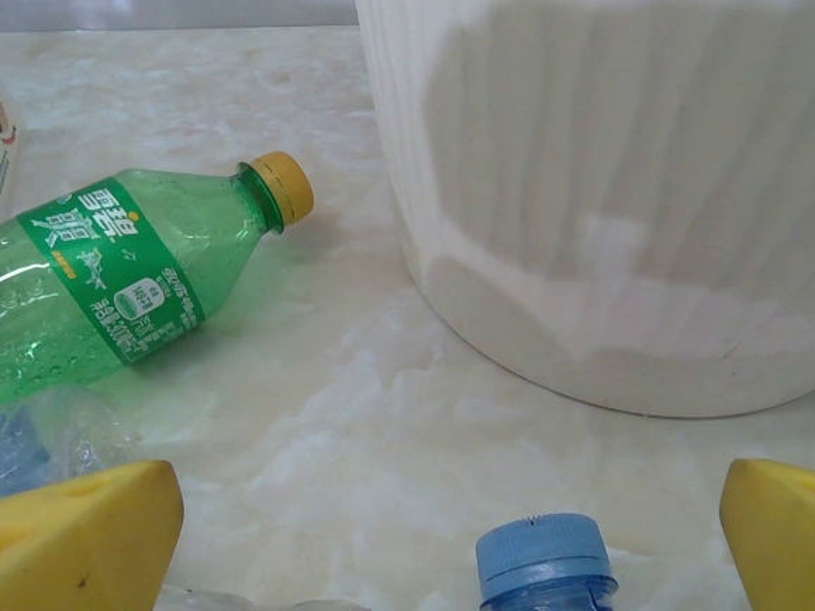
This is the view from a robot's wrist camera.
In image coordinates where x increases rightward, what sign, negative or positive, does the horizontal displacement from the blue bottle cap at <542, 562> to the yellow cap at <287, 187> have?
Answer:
negative
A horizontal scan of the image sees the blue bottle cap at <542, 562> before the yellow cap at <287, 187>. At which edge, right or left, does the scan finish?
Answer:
left
